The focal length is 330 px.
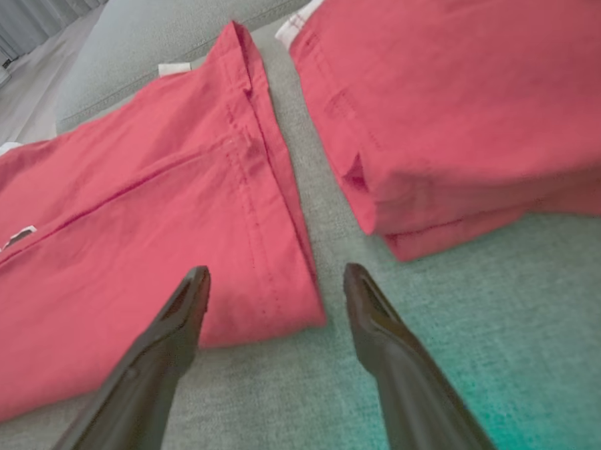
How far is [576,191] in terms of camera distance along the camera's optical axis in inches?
4.00

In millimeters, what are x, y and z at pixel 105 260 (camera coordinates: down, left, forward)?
(16, 90, 144)

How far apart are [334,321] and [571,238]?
2.96 inches

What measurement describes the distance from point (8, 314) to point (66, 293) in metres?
0.037

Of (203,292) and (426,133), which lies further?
(426,133)

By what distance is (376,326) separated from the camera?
0.263 feet

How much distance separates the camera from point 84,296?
13.5 cm

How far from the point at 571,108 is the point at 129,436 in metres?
0.135

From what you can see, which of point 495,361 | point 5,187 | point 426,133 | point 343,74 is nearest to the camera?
point 495,361

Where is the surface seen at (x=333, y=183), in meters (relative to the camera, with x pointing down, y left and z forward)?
(-0.017, -0.014, 0.141)

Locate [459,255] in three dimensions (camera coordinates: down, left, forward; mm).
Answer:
(10, -51, 109)

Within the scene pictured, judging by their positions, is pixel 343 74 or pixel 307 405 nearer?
pixel 307 405

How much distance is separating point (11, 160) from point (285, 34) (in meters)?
0.237

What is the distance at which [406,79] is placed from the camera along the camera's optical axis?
126 mm

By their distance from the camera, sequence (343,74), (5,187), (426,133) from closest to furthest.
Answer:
(426,133), (343,74), (5,187)

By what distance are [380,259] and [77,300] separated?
0.129 metres

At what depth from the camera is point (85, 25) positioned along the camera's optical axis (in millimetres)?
2489

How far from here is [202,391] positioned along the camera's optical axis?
10.5 centimetres

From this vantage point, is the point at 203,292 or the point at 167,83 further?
the point at 167,83

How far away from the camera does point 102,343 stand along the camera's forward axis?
0.117 metres

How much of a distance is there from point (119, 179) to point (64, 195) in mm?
48

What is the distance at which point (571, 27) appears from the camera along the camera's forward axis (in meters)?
0.101

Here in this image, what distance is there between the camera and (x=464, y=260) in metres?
0.108
